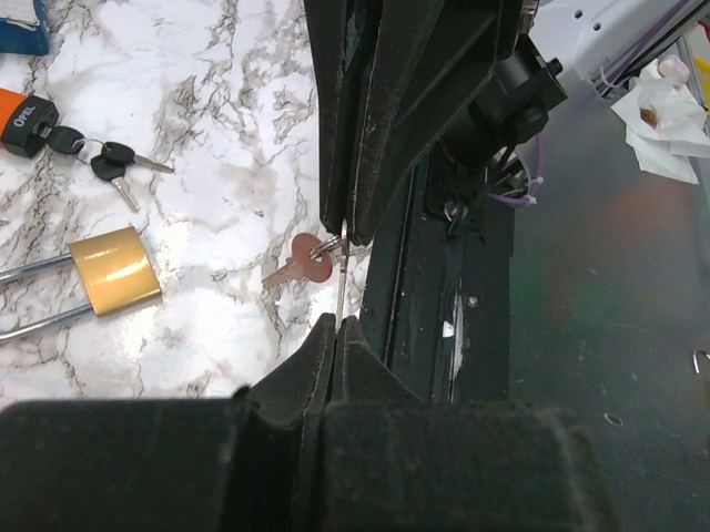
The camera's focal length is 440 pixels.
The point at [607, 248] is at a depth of 544 mm.
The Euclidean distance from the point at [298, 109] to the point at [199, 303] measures 228 mm.
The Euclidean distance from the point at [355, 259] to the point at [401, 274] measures 48 mm.
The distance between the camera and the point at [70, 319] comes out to 296 mm.
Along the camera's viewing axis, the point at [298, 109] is 442 mm out.
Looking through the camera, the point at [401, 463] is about 31 mm away.
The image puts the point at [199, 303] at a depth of 334 mm.
